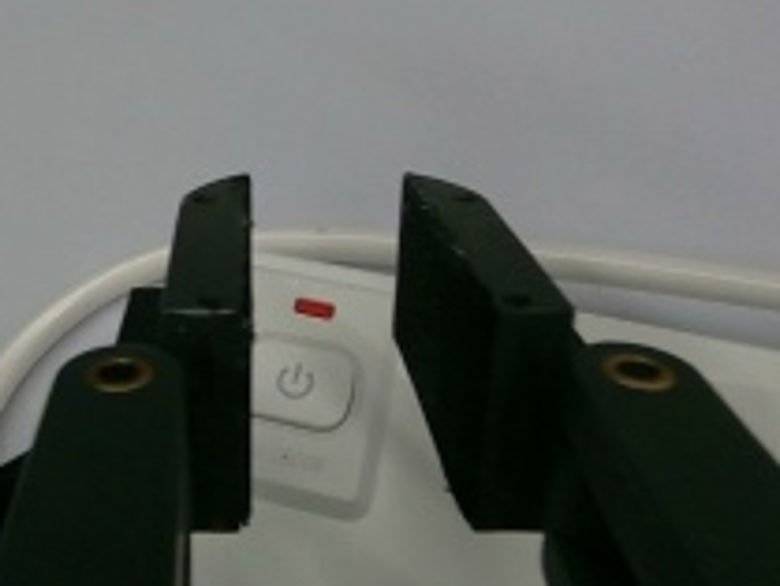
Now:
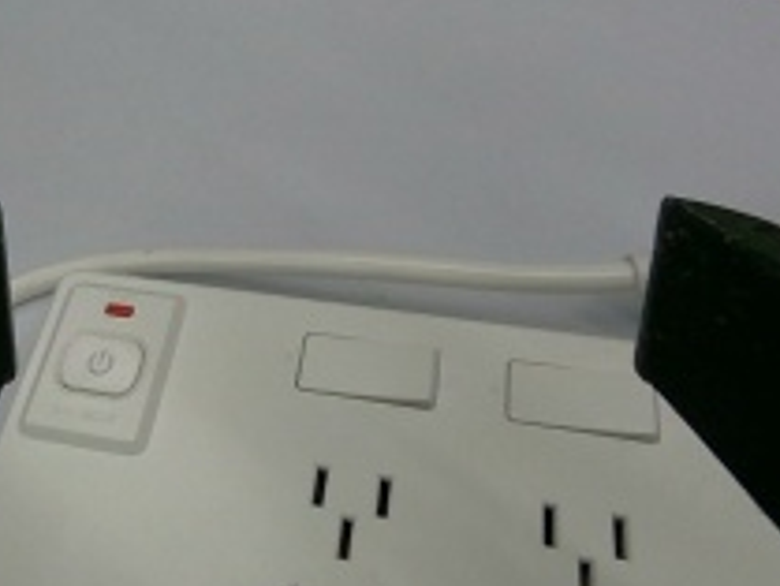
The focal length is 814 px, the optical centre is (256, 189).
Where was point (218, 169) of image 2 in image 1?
[392, 134]
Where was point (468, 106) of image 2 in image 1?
[705, 78]
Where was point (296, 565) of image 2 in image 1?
out of view
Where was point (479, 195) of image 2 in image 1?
[738, 190]
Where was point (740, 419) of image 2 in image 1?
on the gripper
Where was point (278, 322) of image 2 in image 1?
hidden
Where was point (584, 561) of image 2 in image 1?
out of view
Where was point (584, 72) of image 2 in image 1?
out of view
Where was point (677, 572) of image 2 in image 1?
out of view
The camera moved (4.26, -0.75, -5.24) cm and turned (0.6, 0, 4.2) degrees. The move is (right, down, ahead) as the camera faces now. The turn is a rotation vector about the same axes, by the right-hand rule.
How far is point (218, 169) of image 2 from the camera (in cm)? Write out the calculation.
In image 1: (392, 134)
Lens distortion: small
Corrected for the turn = (392, 134) rotated by (-0.6, 0, -4.2) degrees = (388, 133)
Shift in x = 388 − 218 = 170 px
Pixels from centre = 388 − 256 = 132 px
Depth = (focal length × move right − pixels from centre × move ahead) / shift = (814 × 4.26 − 132 × (-5.24)) / 170 = (3467.64 − (-691.68)) / 170 = 4159.32 / 170 = 24.5 cm
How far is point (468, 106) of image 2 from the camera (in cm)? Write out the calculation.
In image 1: (705, 78)
Lens distortion: small
Corrected for the turn = (705, 78) rotated by (-0.6, 0, -4.2) degrees = (695, 54)
Shift in x = 695 − 468 = 227 px
Pixels from centre = 695 − 256 = 439 px
Depth = (focal length × move right − pixels from centre × move ahead) / shift = (814 × 4.26 − 439 × (-5.24)) / 227 = (3467.64 − (-2300.36)) / 227 = 5768 / 227 = 25.4 cm
